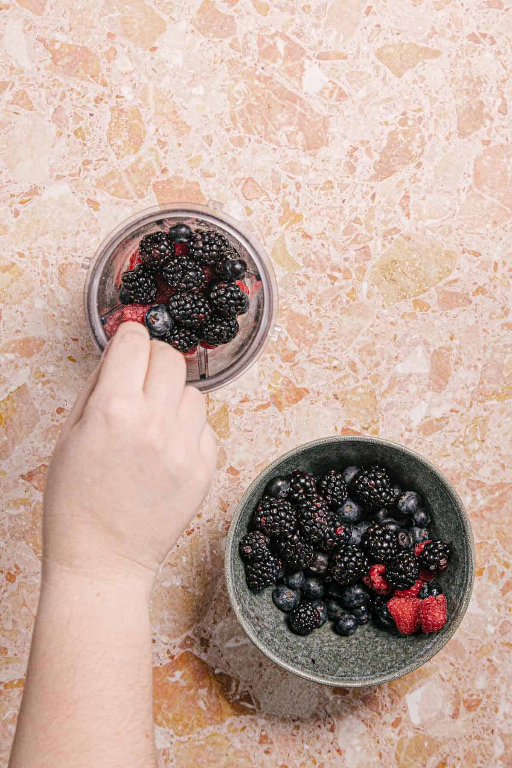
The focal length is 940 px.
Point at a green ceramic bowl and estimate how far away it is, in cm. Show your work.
Position in the image: (368, 640)
Endpoints: (304, 676), (412, 451)
Apparent size = √((412 − 304)² + (676 − 451)²) = 250 px
Physical size ≈ 14.4 cm
Depth = focal length × physical size / apparent size = 940 × 14.4 / 250 = 54.1 cm
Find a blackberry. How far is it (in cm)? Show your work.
Position in the image: (312, 519)
Endpoints: (312, 498), (313, 543)
Apparent size = √((313 − 312)² + (543 − 498)²) = 45 px
Physical size ≈ 2.5 cm
Depth = focal length × physical size / apparent size = 940 × 2.5 / 45 = 52.2 cm
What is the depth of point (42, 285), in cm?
58.1
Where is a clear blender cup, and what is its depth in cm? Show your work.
Position in the image: (256, 281)
Endpoints: (105, 240), (277, 336)
Apparent size = √((277 − 105)² + (336 − 240)²) = 197 px
Physical size ≈ 11.6 cm
Depth = focal length × physical size / apparent size = 940 × 11.6 / 197 = 55.4 cm
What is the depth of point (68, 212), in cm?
57.9
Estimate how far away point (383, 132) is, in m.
0.59
